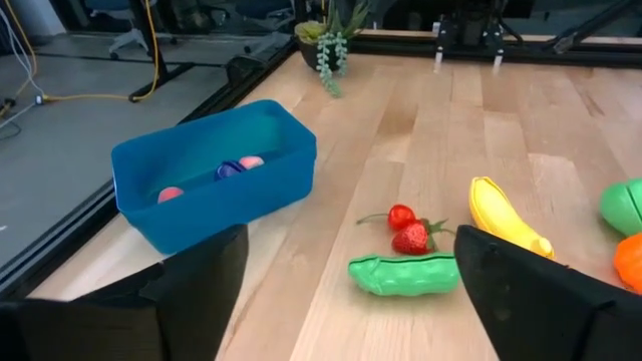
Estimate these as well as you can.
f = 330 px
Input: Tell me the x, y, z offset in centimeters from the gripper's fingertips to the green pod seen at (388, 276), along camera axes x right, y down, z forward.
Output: [3.8, 5.0, 13.3]
